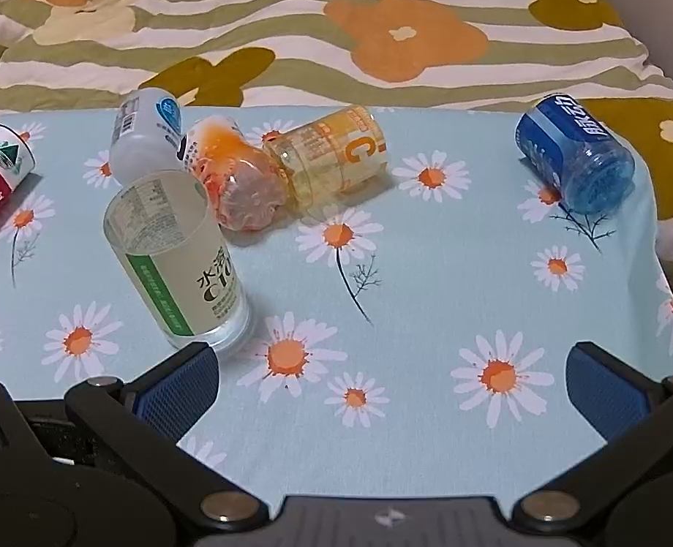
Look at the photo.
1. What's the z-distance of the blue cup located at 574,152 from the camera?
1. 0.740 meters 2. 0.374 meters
2
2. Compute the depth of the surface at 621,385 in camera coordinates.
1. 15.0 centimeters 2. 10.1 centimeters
2
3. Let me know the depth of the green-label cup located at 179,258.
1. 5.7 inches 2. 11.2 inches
2
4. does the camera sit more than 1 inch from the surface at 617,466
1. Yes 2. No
1
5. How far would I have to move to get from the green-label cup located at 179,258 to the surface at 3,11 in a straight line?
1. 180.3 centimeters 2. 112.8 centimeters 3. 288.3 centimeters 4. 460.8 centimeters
2
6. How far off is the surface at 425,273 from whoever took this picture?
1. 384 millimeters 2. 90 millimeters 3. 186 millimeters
1
